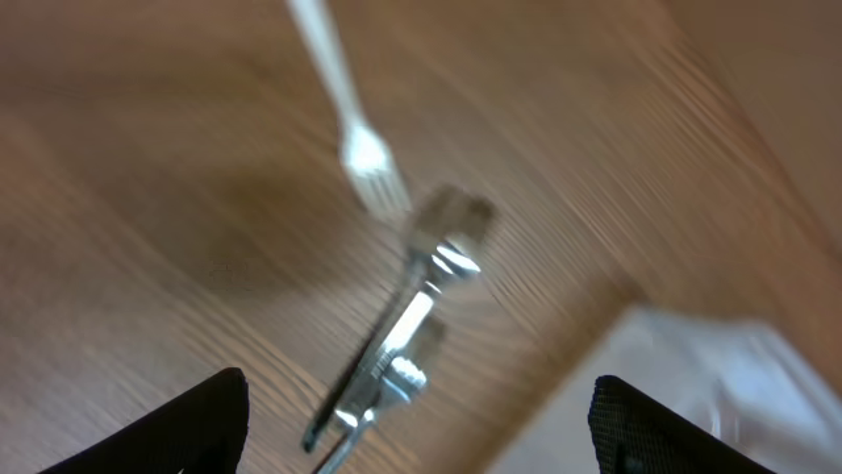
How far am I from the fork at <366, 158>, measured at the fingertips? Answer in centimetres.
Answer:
Approximately 21 centimeters.
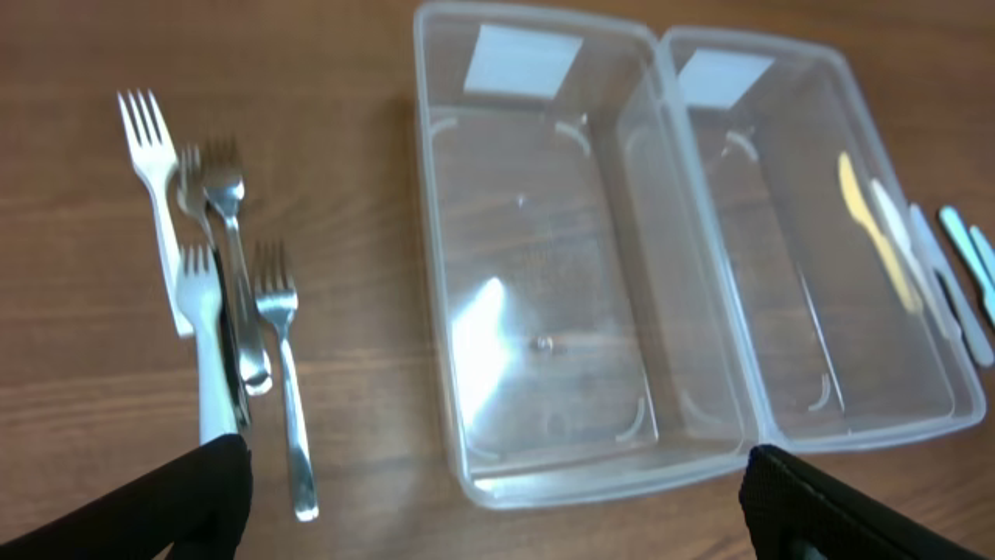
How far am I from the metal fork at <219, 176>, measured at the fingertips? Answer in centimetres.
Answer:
Approximately 34 centimeters.
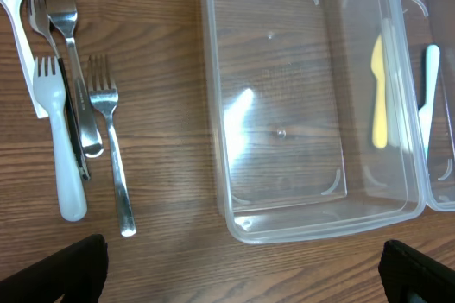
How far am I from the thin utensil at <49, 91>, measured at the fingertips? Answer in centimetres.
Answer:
Approximately 26 centimeters.
